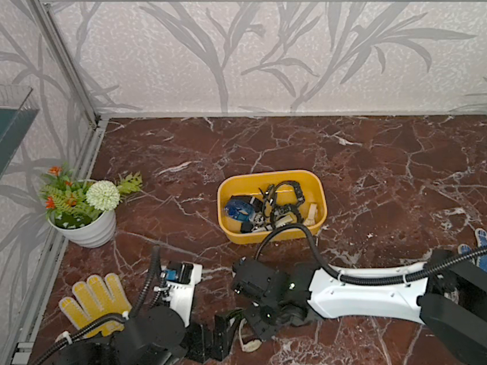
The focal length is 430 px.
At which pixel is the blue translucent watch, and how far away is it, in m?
(241, 208), 0.974 m
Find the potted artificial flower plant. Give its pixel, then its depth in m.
(84, 214), 0.901 m
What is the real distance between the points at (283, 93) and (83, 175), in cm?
58.8
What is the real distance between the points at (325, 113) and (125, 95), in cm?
58.0
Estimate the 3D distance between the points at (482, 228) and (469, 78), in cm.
43.5
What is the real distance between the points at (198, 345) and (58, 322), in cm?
41.3
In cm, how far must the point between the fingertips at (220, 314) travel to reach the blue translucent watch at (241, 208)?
28.8
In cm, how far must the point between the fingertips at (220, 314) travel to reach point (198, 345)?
10.6
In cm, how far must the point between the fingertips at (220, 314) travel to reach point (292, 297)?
17.3
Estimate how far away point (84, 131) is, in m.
1.25
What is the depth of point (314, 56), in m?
1.13
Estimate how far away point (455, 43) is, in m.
1.10
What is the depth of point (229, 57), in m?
1.13
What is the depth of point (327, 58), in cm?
113.6
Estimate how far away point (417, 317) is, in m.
0.50
